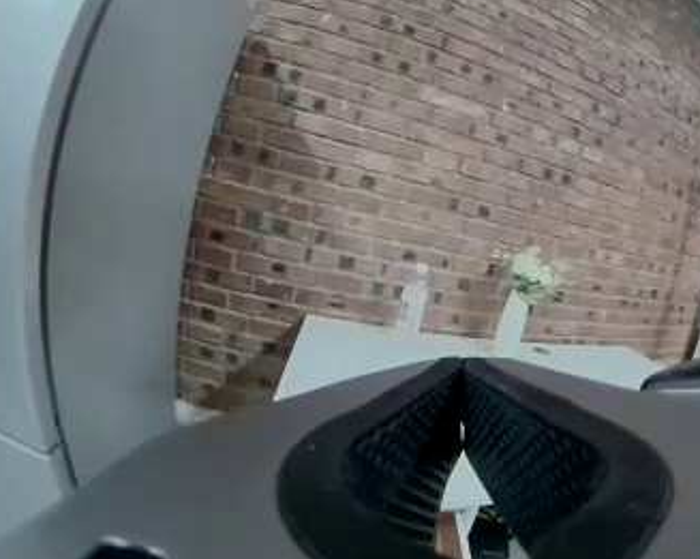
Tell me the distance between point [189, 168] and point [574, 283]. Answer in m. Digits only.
1.217

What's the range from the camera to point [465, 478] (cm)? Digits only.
45.6

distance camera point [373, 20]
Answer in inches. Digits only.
29.4

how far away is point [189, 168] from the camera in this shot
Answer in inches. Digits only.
28.9

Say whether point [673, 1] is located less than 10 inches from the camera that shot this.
no

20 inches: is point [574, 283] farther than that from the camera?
yes

